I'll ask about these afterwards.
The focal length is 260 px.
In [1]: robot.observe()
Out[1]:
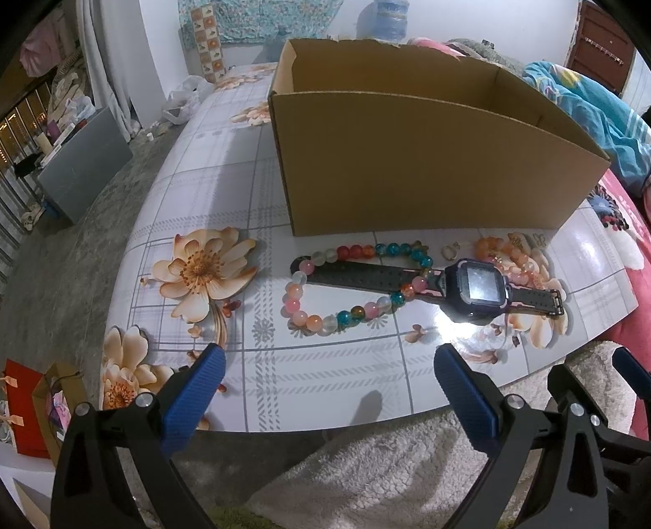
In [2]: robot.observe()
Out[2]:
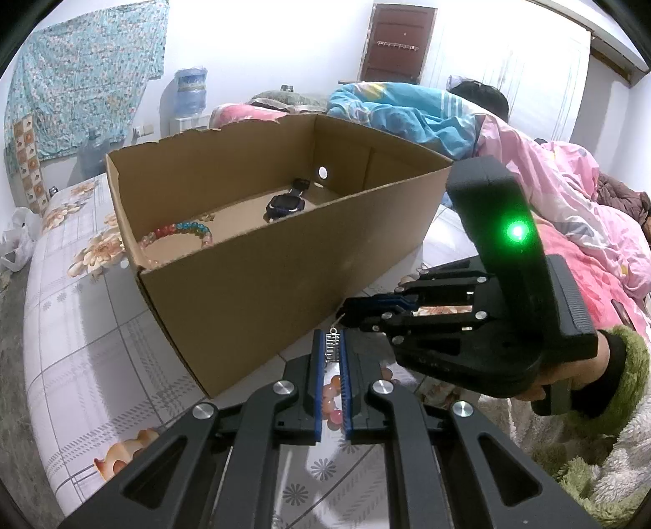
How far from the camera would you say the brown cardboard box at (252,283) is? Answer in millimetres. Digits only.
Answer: 108
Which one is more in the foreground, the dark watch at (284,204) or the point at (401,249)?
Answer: point at (401,249)
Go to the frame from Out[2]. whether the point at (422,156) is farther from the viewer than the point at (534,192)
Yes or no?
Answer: No.
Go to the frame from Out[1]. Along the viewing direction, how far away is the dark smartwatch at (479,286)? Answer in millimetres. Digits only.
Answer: 160
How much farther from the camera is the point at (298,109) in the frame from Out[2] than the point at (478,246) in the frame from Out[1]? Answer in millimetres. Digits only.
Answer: 567
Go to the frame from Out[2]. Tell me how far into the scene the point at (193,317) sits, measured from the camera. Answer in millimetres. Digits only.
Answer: 91
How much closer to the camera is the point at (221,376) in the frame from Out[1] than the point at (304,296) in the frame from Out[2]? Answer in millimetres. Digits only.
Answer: 50
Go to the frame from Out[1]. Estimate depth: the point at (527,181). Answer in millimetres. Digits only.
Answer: 156
